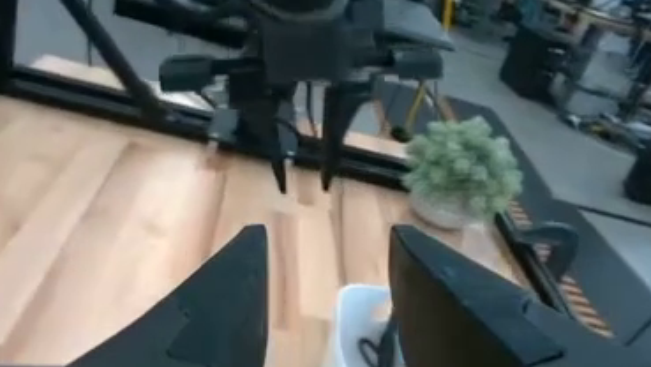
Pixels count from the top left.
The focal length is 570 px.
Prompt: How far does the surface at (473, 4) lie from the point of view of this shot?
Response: About 587.7 centimeters.

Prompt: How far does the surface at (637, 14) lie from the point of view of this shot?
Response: About 460.5 centimeters.

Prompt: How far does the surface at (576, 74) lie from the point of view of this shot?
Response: About 488.0 centimeters.

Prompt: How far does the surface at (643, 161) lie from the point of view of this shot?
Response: About 361.5 centimeters.

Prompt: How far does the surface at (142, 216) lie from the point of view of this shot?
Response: About 61.1 centimeters.

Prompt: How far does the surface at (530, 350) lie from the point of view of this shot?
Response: About 6.5 centimeters.

